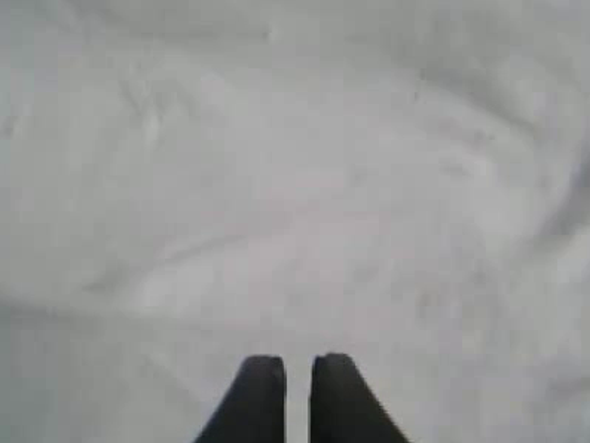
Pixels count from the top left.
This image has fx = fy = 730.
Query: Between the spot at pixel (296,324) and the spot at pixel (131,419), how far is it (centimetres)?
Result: Approximately 4.7 centimetres.
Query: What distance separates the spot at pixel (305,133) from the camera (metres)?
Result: 0.189 metres from the camera.
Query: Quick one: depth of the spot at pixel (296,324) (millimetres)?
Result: Close to 185 millimetres.
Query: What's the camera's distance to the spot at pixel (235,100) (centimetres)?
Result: About 19.0 centimetres.
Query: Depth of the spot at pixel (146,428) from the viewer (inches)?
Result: Roughly 7.3 inches.
